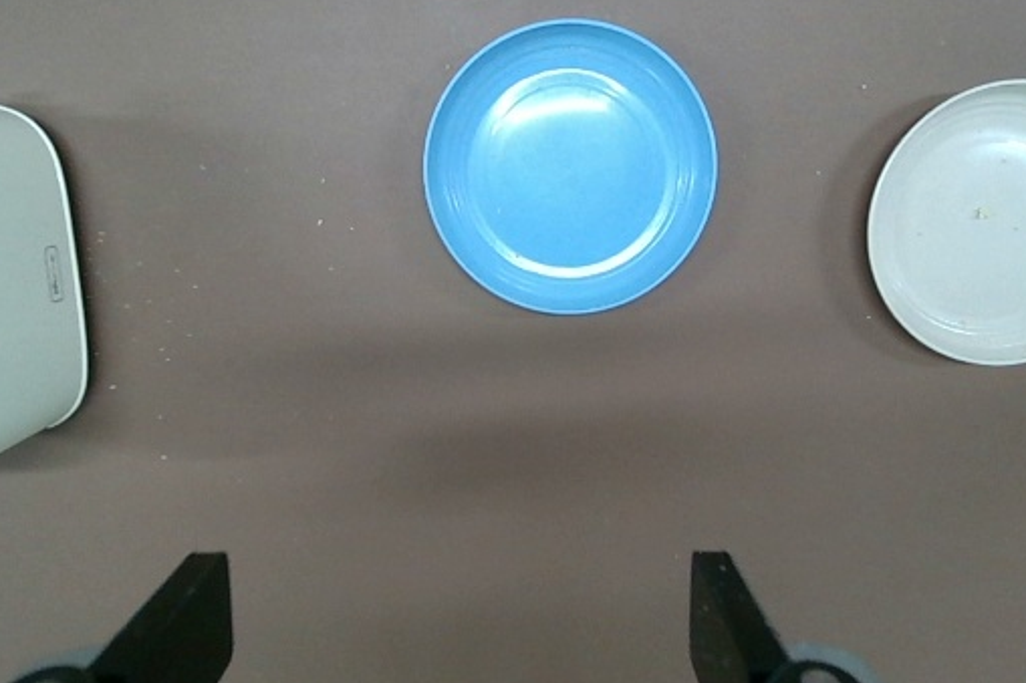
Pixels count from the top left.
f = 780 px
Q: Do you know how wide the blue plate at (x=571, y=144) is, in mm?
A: 198 mm.
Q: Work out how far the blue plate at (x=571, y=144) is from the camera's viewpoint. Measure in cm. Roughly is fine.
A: 54 cm.
